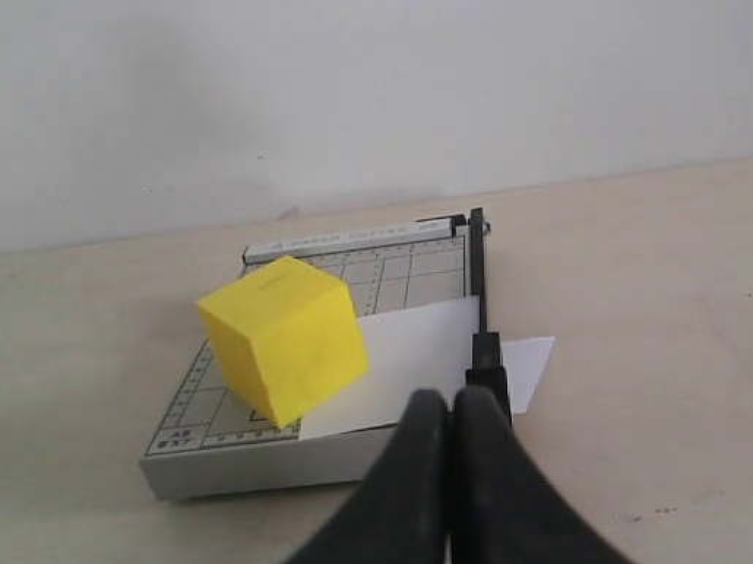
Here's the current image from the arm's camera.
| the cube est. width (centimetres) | 8.6 |
